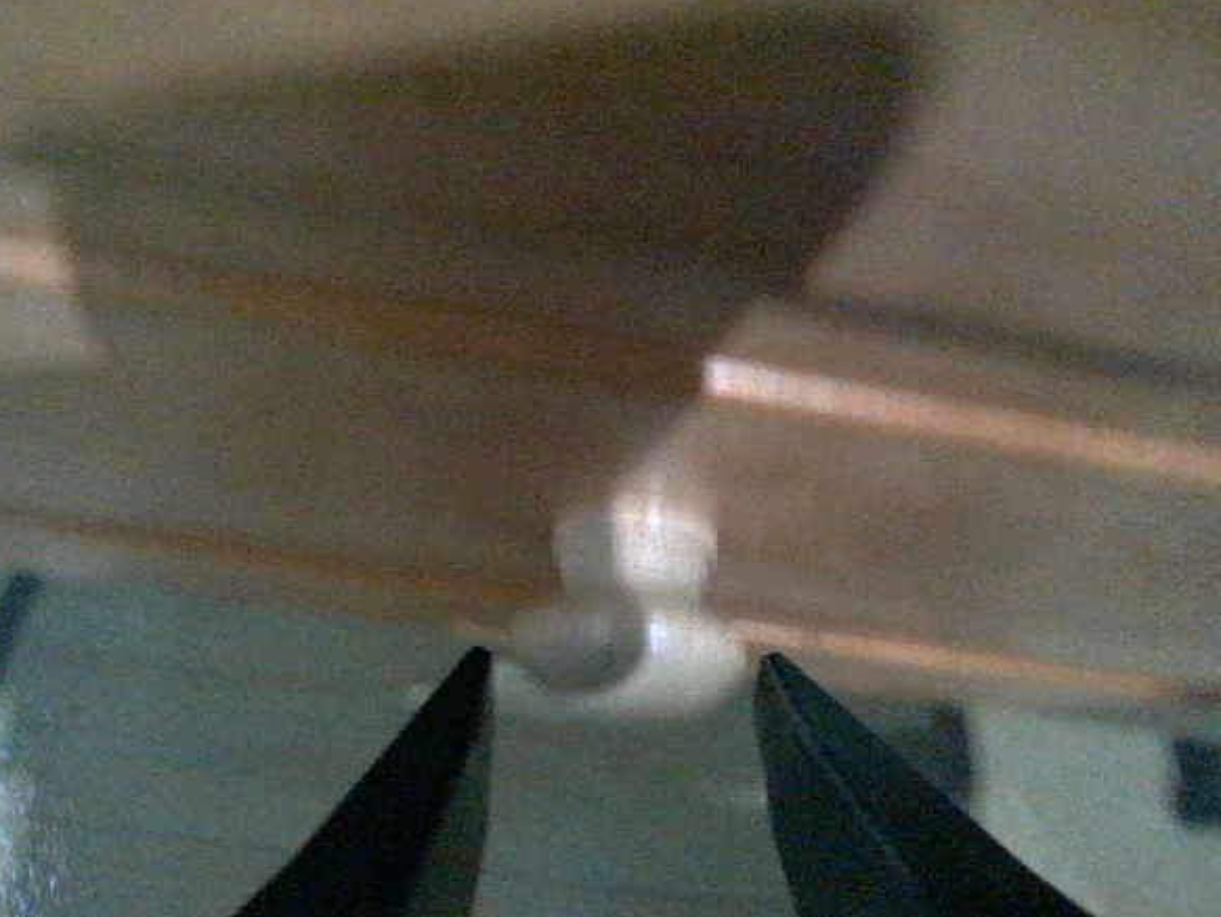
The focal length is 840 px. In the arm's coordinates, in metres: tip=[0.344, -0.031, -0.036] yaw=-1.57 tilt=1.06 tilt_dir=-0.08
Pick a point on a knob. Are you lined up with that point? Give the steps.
Knob: at (632, 622)
Spot straight below the gripper: (622, 683)
Gap right in the picture ≈ -0.002 m
Gap up in the picture ≈ 0.003 m
Picture right, in the arm's axes = (cos(yaw), sin(yaw)) = (cos(-1.57), sin(-1.57)) = (0.001, -1.000)
Picture up, in the arm's axes = (-sin(yaw), cos(yaw)) = (1.000, 0.001)
Move = gap right · picture right + gap up · picture up = -0.002 · (0.001, -1.000) + 0.003 · (1.000, 0.001) = (0.003, 0.002) m
New position = tip + move = (0.344, -0.031) + (0.003, 0.002) = (0.347, -0.029) m
Length of the move = √(0.003² + 0.002²) = 0.004 m
Lined up (within 0.02 m)? 0.004 < 0.02, so yes
